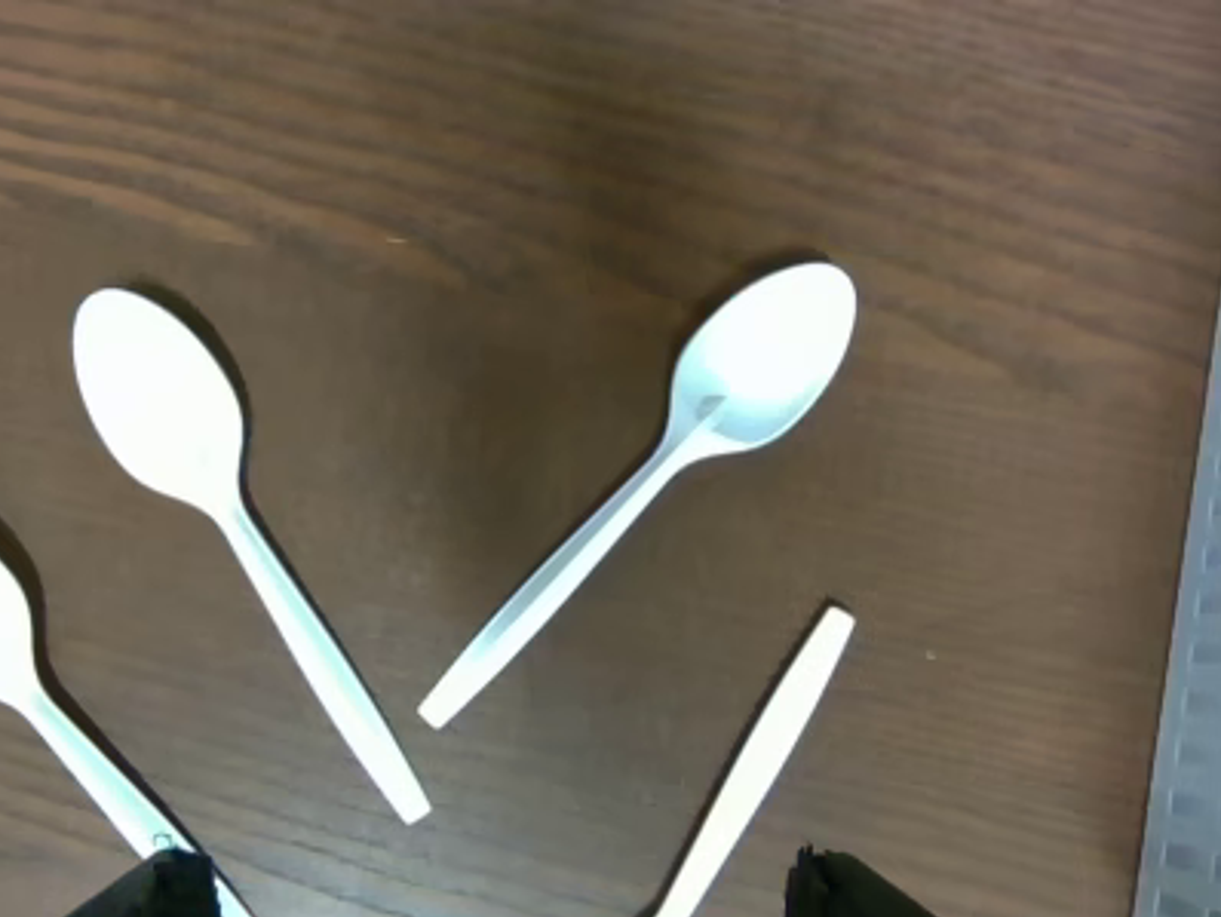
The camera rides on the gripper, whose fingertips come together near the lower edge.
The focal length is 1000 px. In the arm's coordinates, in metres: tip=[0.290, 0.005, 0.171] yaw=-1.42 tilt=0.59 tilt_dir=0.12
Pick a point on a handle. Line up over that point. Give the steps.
Handle: pixel (317, 654)
Where the gripper would land: (473, 763)
Offset right in the picture ≈ -0.044 m
Offset up in the picture ≈ 0.030 m
Picture right, in the arm's axes = (cos(yaw), sin(yaw)) = (cos(-1.42), sin(-1.42)) = (0.150, -0.989)
Picture up, in the arm's axes = (-sin(yaw), cos(yaw)) = (0.989, 0.150)
Move = offset right * picture right + offset up * picture up = -0.044 * (0.150, -0.989) + 0.030 * (0.989, 0.150) = (0.023, 0.048) m
Goal = tip + move = (0.290, 0.005) + (0.023, 0.048) = (0.313, 0.053) m
Distance to move = sqrt(0.023^2 + 0.048^2) = 0.053 m
Lined up before moving (within 0.02 m)? 0.053 >= 0.02, so no
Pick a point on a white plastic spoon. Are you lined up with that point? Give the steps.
White plastic spoon: pixel (161, 400)
Where the gripper would land: (473, 763)
Offset right in the picture ≈ -0.088 m
Offset up in the picture ≈ 0.099 m
Picture right, in the arm's axes = (cos(yaw), sin(yaw)) = (cos(-1.42), sin(-1.42)) = (0.150, -0.989)
Picture up, in the arm's axes = (-sin(yaw), cos(yaw)) = (0.989, 0.150)
Move = offset right * picture right + offset up * picture up = -0.088 * (0.150, -0.989) + 0.099 * (0.989, 0.150) = (0.085, 0.102) m
Goal = tip + move = (0.290, 0.005) + (0.085, 0.102) = (0.375, 0.107) m
Distance to move = sqrt(0.085^2 + 0.102^2) = 0.133 m
Lined up (within 0.02 m)? 0.133 >= 0.02, so no
